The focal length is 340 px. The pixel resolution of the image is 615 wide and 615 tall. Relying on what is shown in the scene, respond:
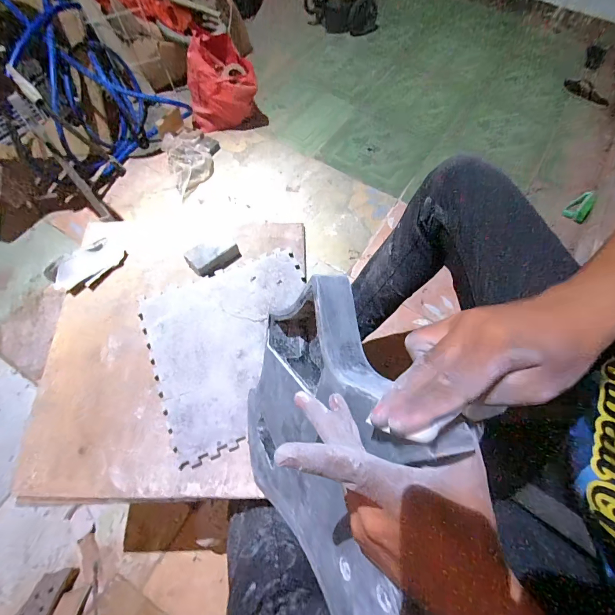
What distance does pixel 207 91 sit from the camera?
48.23 inches

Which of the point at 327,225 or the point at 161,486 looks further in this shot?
the point at 327,225

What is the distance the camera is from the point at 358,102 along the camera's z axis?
1435 mm

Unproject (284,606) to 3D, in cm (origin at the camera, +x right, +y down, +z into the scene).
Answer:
(-2.4, 30.8, 34.9)

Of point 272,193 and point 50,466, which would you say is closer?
point 50,466

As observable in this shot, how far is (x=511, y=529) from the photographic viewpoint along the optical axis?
0.345 m

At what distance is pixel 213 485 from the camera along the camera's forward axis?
19.80 inches

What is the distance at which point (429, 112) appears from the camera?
1.463 metres

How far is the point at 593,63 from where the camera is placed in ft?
5.022

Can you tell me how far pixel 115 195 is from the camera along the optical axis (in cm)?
123.5

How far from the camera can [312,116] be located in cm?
146.7

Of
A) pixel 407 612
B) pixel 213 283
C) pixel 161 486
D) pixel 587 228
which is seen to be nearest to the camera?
pixel 407 612

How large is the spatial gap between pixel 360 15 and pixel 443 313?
5.154ft

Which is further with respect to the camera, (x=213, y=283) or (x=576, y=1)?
(x=576, y=1)

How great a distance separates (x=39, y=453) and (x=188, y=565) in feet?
1.590

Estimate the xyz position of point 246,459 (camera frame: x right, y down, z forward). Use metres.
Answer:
(-0.093, 0.231, 0.516)

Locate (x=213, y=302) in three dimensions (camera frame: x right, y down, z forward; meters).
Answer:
(-0.172, -0.010, 0.617)

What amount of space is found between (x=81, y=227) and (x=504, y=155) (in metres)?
1.659

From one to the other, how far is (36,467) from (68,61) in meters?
1.197

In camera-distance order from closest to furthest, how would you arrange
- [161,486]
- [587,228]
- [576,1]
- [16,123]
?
[161,486]
[16,123]
[587,228]
[576,1]

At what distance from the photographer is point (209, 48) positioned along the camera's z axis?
118.0 centimetres

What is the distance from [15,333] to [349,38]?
1.977 meters

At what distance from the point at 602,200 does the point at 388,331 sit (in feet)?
3.035
